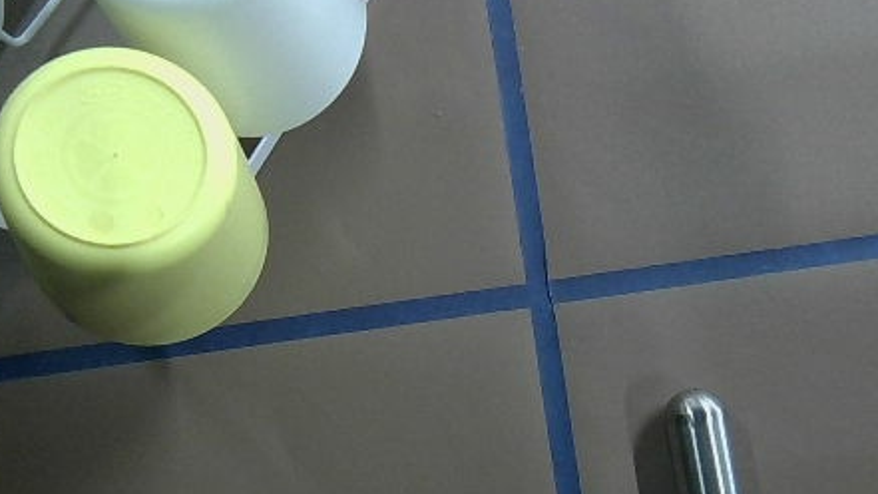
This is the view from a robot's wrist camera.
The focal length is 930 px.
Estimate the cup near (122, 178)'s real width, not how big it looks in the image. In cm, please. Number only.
5.8

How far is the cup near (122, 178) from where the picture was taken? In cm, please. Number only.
22.0

